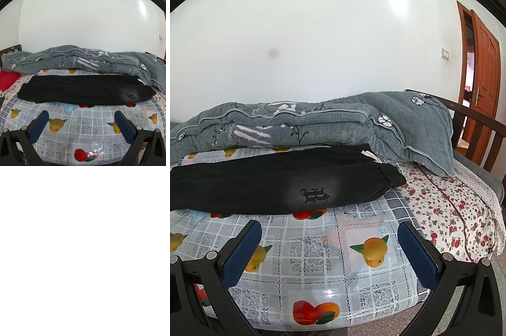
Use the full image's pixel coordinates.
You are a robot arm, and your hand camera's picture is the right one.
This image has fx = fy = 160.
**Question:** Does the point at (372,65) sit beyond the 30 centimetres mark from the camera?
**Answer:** Yes.

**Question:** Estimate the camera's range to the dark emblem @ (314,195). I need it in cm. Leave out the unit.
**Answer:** 40.0

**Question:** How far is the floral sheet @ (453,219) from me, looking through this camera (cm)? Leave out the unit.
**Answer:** 34.8

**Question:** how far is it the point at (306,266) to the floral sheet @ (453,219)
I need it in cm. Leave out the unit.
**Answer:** 40.1

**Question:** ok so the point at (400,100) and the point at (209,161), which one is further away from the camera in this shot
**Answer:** point at (400,100)

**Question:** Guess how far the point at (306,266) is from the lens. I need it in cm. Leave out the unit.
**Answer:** 25.4

